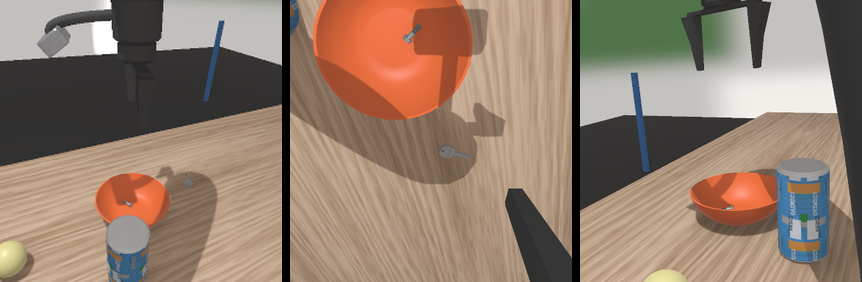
1. How far away does pixel x=325, y=273 sit from the point where this was shot (centimeters)? Reply in plain English.
I'd say 61.5 centimeters.
2. How far away does the key seen at x=451, y=152 sit from the point where this was shot (centimeters)? Reply in plain English.
I'd say 44.1 centimeters.
3. How far away does the bolt seen at x=412, y=34 sit from the point where this was shot (centimeters)? Reply in plain English.
I'd say 33.0 centimeters.
4. How far away does pixel x=308, y=57 sit from the point where this was shot (centimeters)? Reply in plain English.
I'd say 35.0 centimeters.
5. How far away does the bowl seen at x=390, y=64 sit from the point where this was shot (centimeters)? Reply in plain English.
I'd say 35.7 centimeters.
6. How far away does pixel x=556, y=115 sit from the point where this was shot (centimeters)? Reply in plain English.
I'd say 41.7 centimeters.
